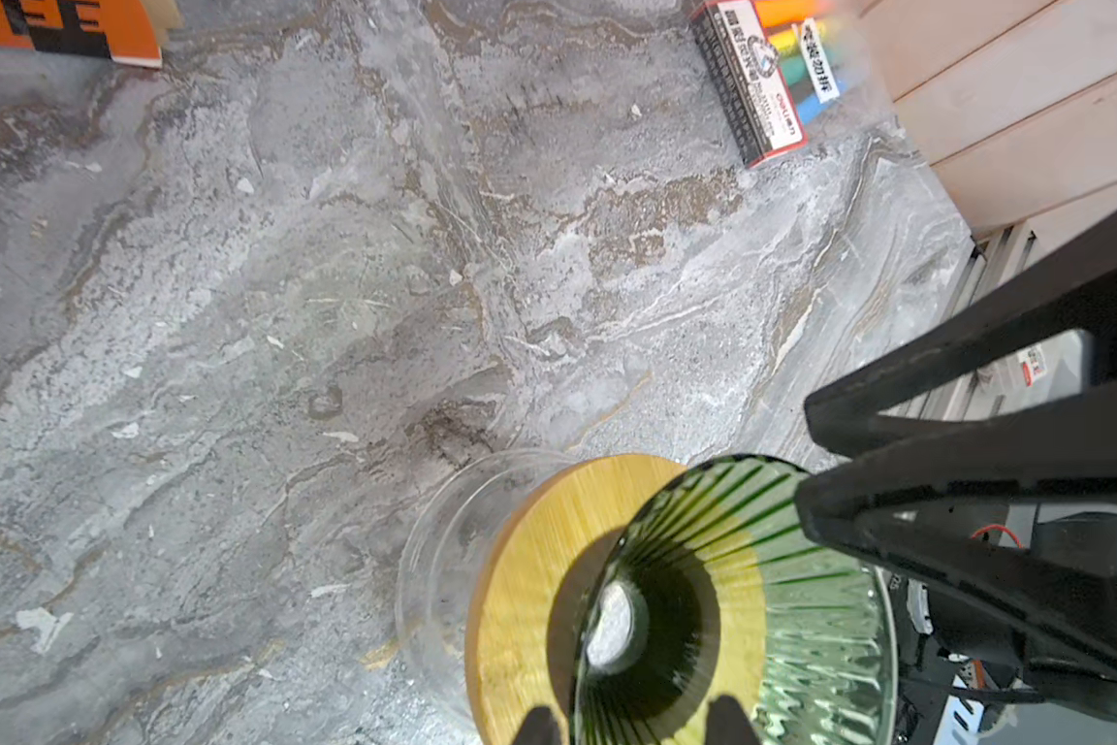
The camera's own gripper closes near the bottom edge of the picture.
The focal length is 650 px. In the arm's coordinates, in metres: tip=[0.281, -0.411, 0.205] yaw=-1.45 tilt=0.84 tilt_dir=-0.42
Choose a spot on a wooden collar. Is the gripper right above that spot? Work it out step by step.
Wooden collar: at (516, 600)
Going straight down, the gripper lands at: (379, 608)
Gap right in the picture ≈ 0.015 m
Gap up in the picture ≈ 0.011 m
Picture right, in the arm's axes = (cos(yaw), sin(yaw)) = (cos(-1.45), sin(-1.45)) = (0.121, -0.993)
Picture up, in the arm's axes = (-sin(yaw), cos(yaw)) = (0.993, 0.121)
Move = gap right · picture right + gap up · picture up = 0.015 · (0.121, -0.993) + 0.011 · (0.993, 0.121) = (0.013, -0.014) m
Target = tip + move = (0.281, -0.411) + (0.013, -0.014) = (0.294, -0.425) m
Length of the move = √(0.013² + (-0.014)²) = 0.019 m
Lined up (within 0.02 m)? 0.019 < 0.02, so yes
